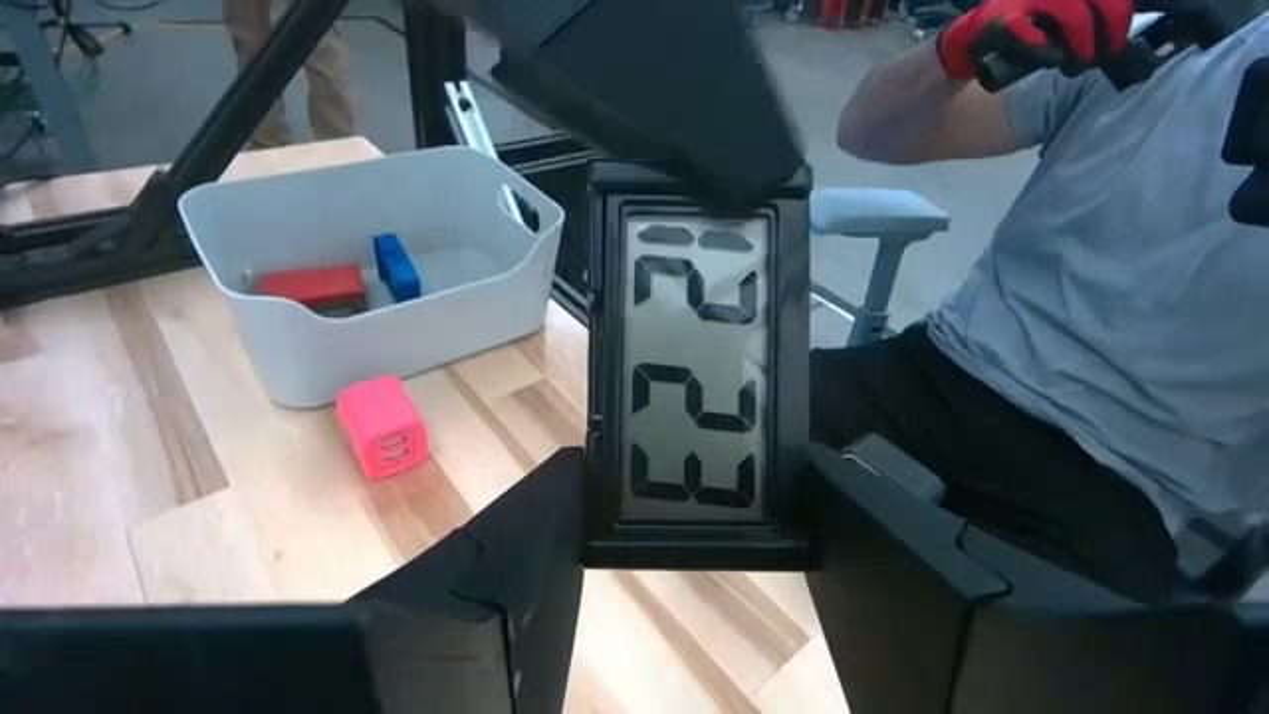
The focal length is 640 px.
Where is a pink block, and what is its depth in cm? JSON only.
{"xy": [387, 425], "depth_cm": 32.2}
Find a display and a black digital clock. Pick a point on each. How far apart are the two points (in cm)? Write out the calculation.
Display: pixel (694, 546), depth ~ 9.4 cm
Black digital clock: pixel (694, 377), depth ~ 9.8 cm
Difference across the image ~ 2.5 cm
Depth difference = 9.8 - 9.4 = 0.4 cm
Total distance = sqrt(difference across the image**2 + depth difference**2) = sqrt(2.5**2 + 0.4**2) = 2.5 cm
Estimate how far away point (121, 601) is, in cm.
28.0
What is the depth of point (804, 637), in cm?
29.4
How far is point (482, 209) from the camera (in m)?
0.487
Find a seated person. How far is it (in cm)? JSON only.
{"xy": [1111, 260], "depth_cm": 61.1}
